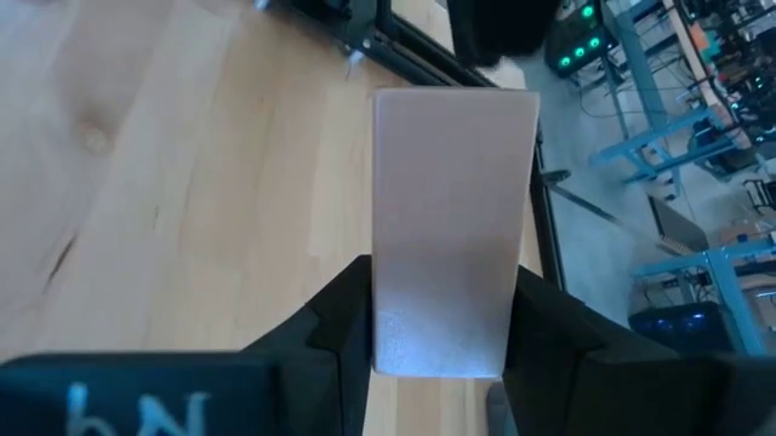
will need to grip the pale tan block, how wide is it
Report lengths in m. Digits only.

0.028

What depth would a depth sensor at the camera report for the pale tan block? Report lengths in m. Digits only.

0.074

